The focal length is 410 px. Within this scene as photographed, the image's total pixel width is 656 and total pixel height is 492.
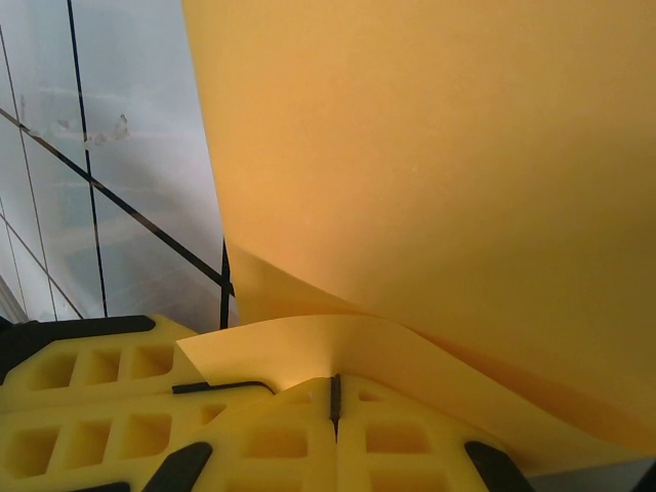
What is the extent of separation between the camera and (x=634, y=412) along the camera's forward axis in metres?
0.054

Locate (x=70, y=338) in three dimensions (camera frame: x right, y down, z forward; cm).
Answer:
(-7.0, 2.4, 11.0)

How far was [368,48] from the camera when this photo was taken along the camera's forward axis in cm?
6.6

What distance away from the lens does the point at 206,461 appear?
5.8 centimetres

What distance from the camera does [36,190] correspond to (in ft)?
0.786

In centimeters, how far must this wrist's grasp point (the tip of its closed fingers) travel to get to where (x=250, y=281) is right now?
3.7

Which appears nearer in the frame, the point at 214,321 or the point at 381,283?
the point at 381,283

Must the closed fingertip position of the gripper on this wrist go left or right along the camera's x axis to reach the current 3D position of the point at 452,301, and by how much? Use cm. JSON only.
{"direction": "right", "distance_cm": 1.9}

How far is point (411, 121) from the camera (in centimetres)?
6.5

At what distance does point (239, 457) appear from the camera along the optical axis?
0.060 metres

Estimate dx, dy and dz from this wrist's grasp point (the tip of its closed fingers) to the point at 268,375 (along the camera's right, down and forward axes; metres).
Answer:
(-0.017, -0.003, 0.007)

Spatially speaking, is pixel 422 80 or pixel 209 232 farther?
pixel 209 232

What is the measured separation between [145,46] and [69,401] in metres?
0.098

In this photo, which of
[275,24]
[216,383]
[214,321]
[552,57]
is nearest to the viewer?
[552,57]

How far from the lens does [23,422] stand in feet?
0.298

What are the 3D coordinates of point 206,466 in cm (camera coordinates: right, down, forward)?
(-1.7, 3.1, 5.7)

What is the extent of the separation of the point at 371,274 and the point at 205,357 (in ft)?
0.149

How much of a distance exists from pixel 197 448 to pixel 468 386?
0.045 metres

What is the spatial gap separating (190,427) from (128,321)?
0.040 metres

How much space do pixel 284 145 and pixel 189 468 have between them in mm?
59

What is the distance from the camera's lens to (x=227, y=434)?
0.216 ft

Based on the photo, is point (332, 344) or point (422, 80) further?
point (332, 344)

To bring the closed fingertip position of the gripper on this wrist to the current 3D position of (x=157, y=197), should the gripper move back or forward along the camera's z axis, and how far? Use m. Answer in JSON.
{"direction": "forward", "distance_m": 0.042}

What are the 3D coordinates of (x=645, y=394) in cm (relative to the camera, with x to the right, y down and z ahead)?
(4.2, 1.9, 5.3)

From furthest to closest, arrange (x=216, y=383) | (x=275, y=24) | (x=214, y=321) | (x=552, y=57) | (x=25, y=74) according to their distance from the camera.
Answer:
(x=25, y=74), (x=214, y=321), (x=216, y=383), (x=275, y=24), (x=552, y=57)

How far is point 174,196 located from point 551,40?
0.357ft

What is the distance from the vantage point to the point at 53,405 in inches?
3.75
